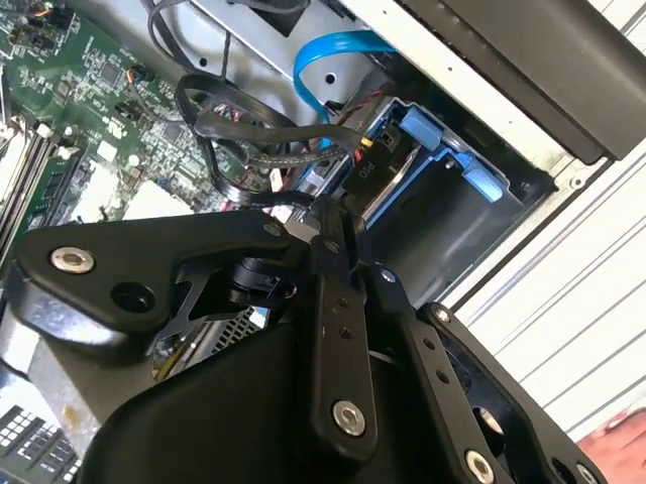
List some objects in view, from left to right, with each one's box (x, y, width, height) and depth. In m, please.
green motherboard: [0, 7, 268, 245]; 0.314 m
black power cable: [128, 80, 57, 45]; 0.293 m
black power cable: [140, 0, 62, 73]; 0.288 m

